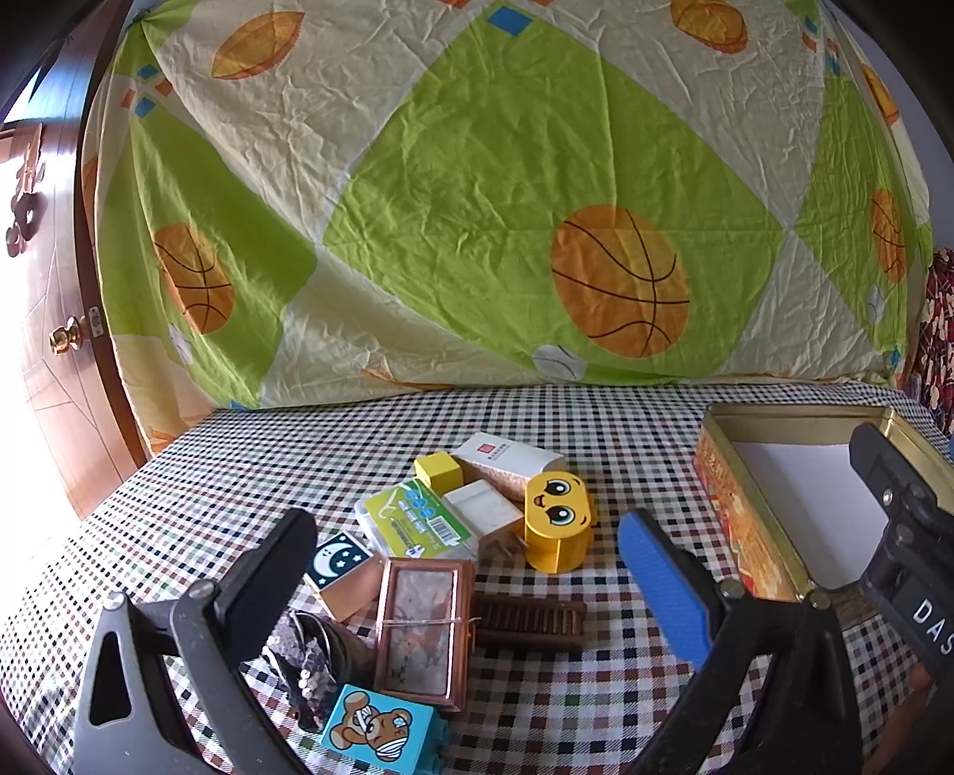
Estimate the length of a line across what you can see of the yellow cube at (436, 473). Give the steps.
Actual size ≈ 2.8 cm
Endpoints: (421, 480), (458, 464)
Apparent size = √((458 − 421)² + (480 − 464)²) = 40 px
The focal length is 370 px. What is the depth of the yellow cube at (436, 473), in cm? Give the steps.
Depth = focal length × actual size / apparent size = 370 × 2.8 / 40 = 25.9 cm
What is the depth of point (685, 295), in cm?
32.2
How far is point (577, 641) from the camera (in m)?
0.140
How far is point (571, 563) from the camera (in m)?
0.190
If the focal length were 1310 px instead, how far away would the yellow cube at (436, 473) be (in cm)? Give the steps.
Depth = focal length × actual size / apparent size = 1310 × 2.8 / 40 = 91.7 cm
